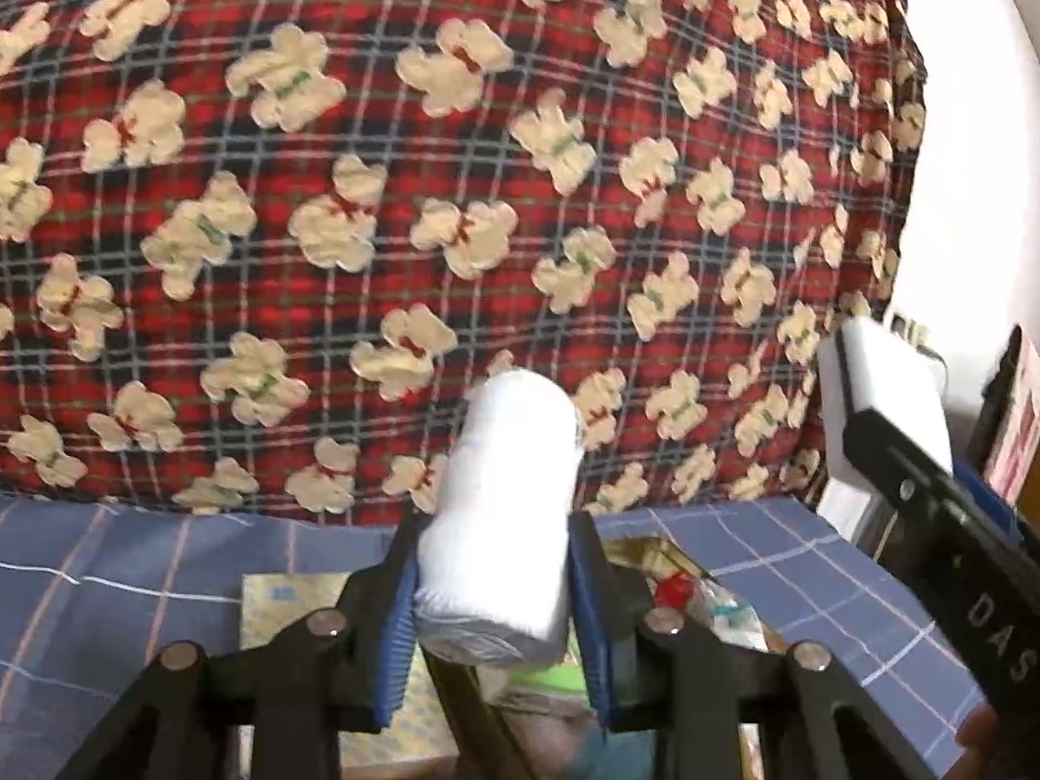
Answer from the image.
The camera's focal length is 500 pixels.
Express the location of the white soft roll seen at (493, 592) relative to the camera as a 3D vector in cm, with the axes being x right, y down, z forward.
[0.0, 3.7, 9.1]
